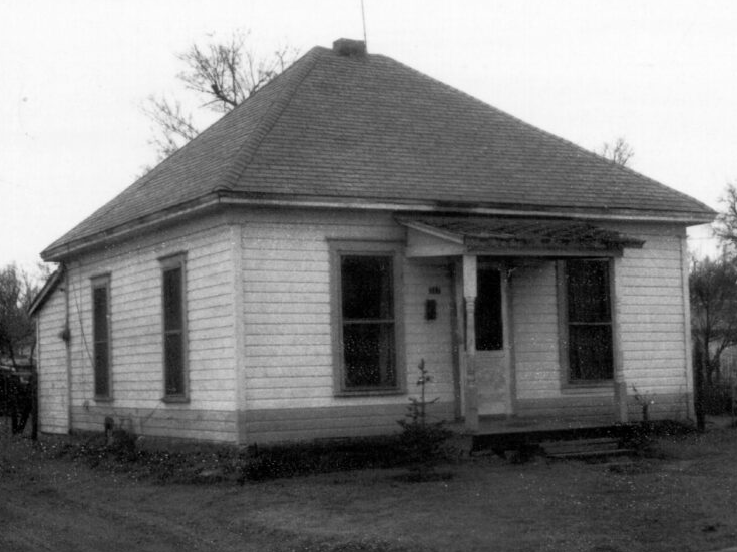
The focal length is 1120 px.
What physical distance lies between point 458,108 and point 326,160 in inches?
171

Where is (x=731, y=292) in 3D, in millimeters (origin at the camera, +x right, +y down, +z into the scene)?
(13413, 595, 41909)

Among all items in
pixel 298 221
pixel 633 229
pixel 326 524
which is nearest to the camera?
pixel 326 524

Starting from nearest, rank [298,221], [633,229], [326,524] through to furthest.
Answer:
[326,524], [298,221], [633,229]

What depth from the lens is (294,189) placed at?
49.3 ft

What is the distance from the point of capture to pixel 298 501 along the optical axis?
41.5ft

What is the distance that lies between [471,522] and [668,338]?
27.5 feet

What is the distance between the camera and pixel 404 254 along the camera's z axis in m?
15.9

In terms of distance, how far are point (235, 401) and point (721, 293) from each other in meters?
28.6

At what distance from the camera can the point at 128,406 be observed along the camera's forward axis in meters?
18.3

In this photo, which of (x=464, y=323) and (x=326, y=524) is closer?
(x=326, y=524)

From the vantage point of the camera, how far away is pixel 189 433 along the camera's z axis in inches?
630

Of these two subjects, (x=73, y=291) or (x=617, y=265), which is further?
(x=73, y=291)

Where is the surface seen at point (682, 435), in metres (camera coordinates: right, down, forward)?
(4.95, 2.52, 17.85)

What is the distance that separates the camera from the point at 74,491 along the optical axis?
47.8 feet

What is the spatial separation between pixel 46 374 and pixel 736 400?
13.7 metres

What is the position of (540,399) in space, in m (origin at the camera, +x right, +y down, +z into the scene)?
(2.59, 1.85, 16.93)

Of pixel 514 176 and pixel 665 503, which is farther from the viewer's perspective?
pixel 514 176

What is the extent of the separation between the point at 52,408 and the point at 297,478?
29.2 ft

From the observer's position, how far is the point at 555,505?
1160 centimetres

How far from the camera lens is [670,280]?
18.2 m

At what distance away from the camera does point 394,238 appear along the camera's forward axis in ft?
52.2

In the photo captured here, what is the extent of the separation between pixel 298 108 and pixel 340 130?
85 centimetres
